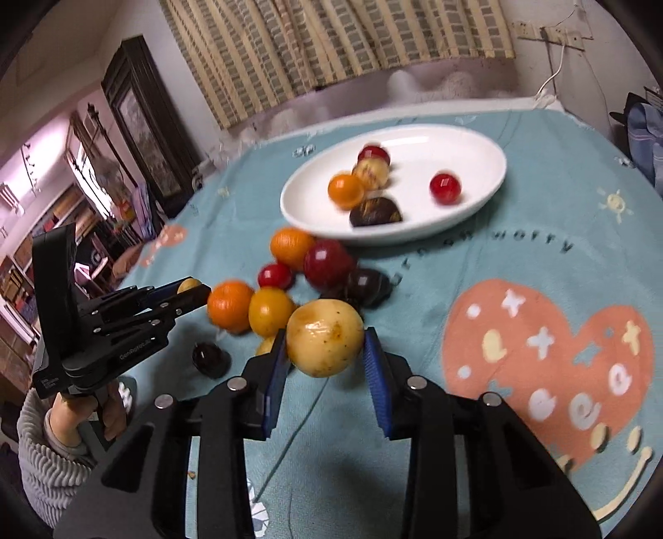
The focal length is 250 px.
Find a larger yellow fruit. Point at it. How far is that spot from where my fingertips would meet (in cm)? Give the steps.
Where the fingertips would meet: pixel (330, 340), depth ≈ 12.9 cm
Larger yellow fruit: pixel (324, 338), depth ≈ 10.3 cm
Forward = object depth − fingertip depth = 10.3 − 12.9 = -2.6 cm
Right of the fingertips ≈ -0.3 cm
Down from the fingertips ≈ -0.8 cm
Total distance = √(forward² + right² + down²) = √((-2.6)² + (-0.3)² + (-0.8)²) = 2.7 cm
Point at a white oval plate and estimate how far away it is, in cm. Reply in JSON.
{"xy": [477, 149], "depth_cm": 23.8}
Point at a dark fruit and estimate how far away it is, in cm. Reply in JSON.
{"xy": [210, 357], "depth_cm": 17.7}
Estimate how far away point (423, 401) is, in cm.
6.5
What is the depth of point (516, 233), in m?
0.16
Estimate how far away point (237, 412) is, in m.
0.06
